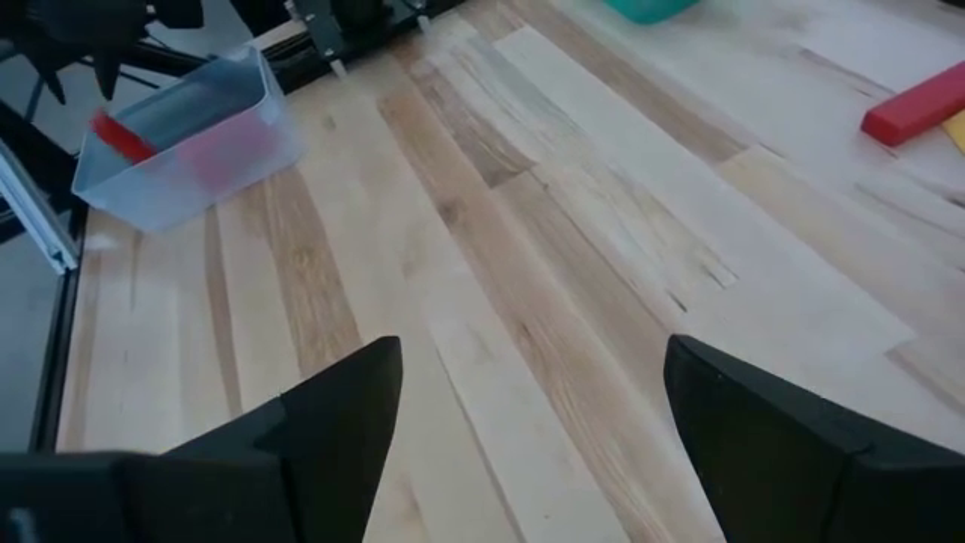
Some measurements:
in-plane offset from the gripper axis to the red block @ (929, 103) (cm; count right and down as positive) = [26, -5]
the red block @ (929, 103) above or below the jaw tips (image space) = above
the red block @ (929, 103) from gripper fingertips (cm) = 34
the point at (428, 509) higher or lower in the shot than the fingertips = lower
